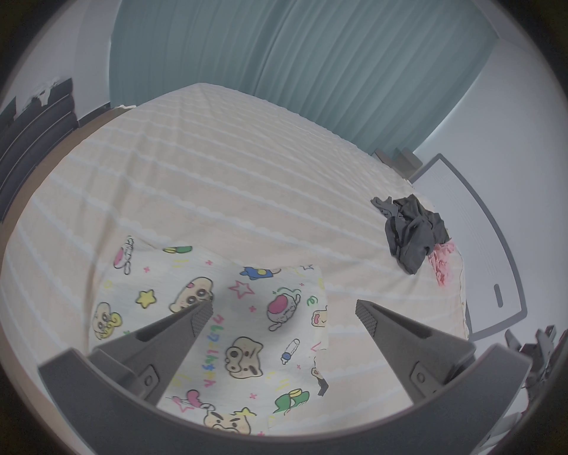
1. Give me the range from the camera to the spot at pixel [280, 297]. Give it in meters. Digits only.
0.180
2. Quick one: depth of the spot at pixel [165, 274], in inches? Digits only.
5.7
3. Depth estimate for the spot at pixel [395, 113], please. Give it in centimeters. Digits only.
101.2
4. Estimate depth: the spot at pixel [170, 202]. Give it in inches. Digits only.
9.2
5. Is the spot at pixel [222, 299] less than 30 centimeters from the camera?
Yes.
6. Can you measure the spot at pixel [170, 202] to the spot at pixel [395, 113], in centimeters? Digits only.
177.7
